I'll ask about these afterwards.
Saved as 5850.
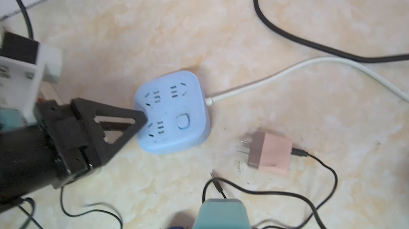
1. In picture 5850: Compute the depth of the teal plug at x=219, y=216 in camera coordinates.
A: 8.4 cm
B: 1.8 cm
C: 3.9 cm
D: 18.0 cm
A
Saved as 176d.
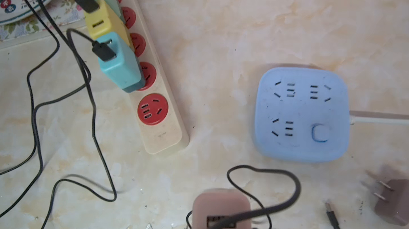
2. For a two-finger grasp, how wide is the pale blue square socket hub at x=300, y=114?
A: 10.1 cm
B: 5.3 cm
A
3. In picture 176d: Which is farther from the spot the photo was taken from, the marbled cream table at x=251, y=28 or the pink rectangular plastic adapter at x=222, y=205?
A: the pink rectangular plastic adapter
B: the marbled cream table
B
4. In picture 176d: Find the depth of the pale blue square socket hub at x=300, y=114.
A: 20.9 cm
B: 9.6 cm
A
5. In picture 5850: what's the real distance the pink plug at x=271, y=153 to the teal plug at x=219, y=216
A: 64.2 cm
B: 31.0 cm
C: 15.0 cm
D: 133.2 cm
C
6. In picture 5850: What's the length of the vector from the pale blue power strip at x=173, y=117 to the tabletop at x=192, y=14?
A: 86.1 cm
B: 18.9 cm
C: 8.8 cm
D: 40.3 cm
B
